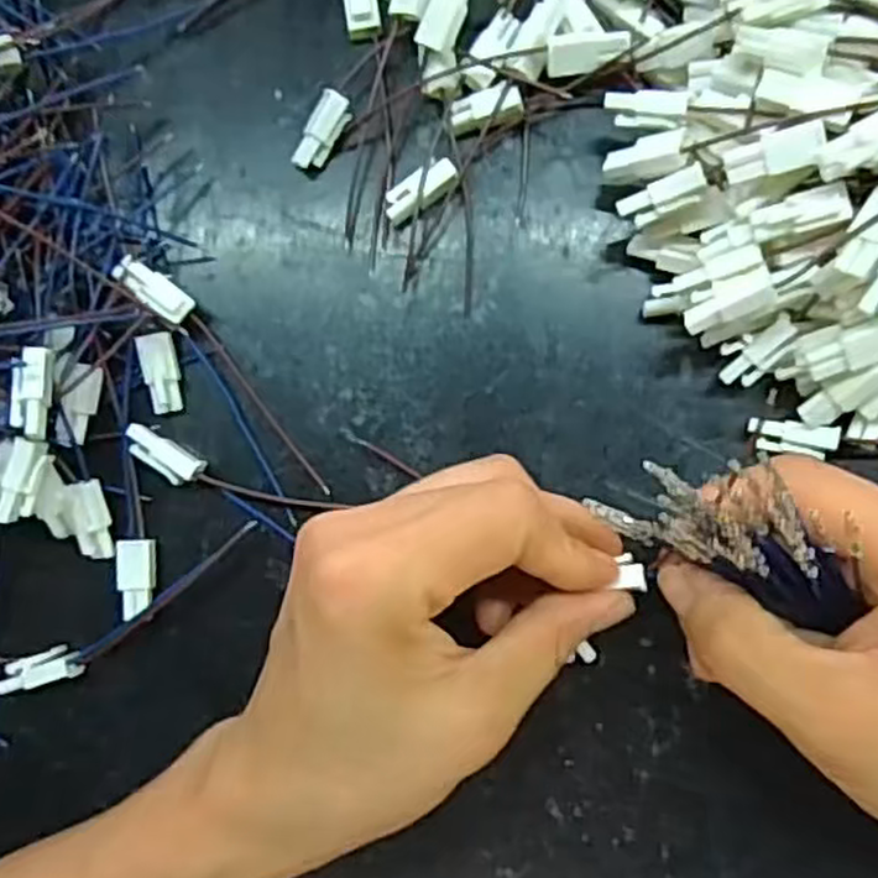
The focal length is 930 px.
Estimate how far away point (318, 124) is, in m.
0.288
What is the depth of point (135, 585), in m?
0.283
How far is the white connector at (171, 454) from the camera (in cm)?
28.9
